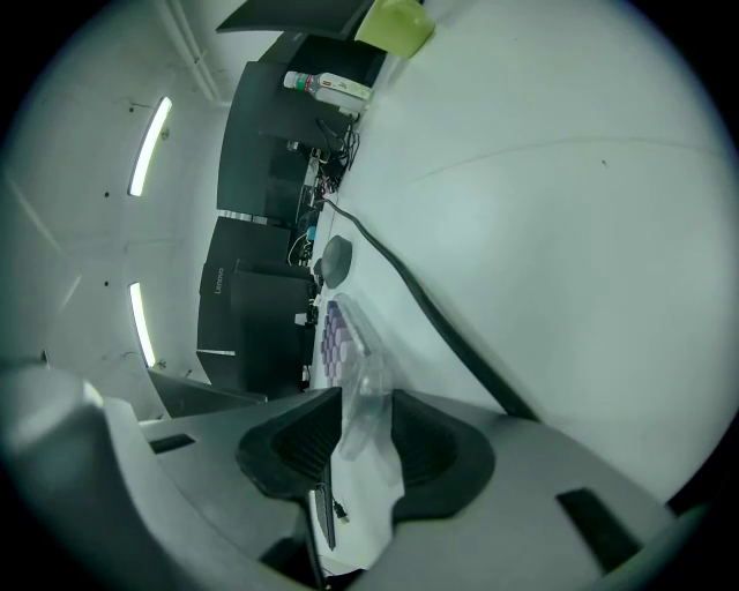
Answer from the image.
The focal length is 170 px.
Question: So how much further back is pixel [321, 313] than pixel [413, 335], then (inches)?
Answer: ~12.0 inches

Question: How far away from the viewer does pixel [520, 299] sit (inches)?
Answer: ~2.0 inches

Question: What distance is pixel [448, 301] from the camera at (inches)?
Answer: ~3.2 inches

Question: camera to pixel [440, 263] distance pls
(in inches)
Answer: ~3.5 inches

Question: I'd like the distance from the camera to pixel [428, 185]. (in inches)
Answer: ~4.0 inches

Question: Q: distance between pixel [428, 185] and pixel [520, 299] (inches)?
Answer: ~3.7 inches

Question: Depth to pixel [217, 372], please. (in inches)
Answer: ~21.9 inches

